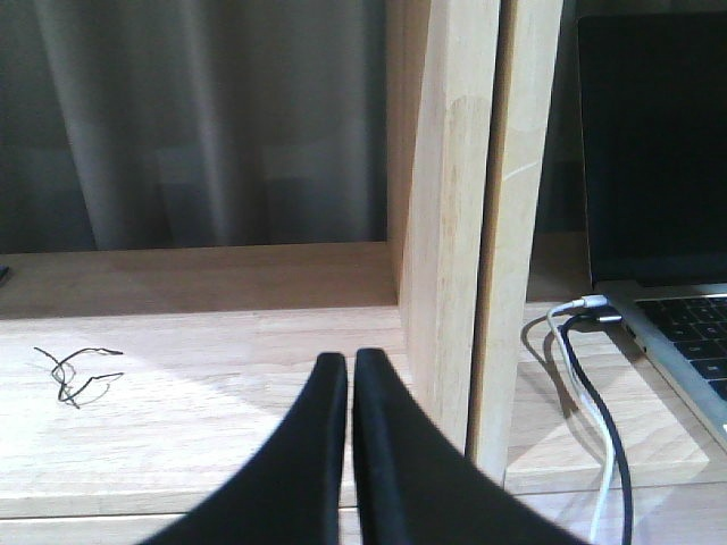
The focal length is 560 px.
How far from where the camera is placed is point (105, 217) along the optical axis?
617 millimetres

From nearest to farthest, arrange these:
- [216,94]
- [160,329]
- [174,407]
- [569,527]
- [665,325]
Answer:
[569,527]
[174,407]
[665,325]
[160,329]
[216,94]

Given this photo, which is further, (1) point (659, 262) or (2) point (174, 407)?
(1) point (659, 262)

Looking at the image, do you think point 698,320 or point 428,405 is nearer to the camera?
point 428,405

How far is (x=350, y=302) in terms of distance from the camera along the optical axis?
46.1 cm

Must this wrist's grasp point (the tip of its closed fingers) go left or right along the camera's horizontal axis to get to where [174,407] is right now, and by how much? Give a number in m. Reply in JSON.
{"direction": "left", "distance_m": 0.111}

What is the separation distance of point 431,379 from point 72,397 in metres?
0.236

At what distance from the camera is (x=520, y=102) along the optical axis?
0.718 ft

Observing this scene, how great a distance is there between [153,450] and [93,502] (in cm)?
3.8

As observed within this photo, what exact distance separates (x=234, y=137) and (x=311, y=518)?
0.568 meters

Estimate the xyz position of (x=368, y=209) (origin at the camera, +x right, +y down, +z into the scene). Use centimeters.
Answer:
(2.0, -4.3, 63.1)

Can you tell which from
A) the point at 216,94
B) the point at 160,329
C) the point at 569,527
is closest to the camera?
the point at 569,527

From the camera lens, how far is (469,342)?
0.264 m

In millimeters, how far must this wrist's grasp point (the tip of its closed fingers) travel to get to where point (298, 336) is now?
303

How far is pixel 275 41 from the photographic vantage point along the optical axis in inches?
22.07

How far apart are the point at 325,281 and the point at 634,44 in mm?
321

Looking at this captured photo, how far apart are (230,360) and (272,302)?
80 mm

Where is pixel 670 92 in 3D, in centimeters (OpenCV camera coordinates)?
(26.0, -12.6, 46.0)

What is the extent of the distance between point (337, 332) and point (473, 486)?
13.99 inches

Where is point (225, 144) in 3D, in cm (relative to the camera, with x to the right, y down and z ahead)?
(-13.4, -11.0, 60.0)

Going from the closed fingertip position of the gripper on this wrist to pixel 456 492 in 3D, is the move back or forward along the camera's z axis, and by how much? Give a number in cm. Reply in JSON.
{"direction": "back", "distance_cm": 5.2}

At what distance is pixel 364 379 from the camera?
101mm

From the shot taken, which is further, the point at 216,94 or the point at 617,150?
the point at 216,94

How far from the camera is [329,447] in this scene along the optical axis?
3.13 inches

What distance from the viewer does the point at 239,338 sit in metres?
0.419

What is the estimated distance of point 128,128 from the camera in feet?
1.918

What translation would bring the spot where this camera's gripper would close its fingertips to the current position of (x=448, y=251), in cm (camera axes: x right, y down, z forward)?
(4.2, -2.8, 12.3)
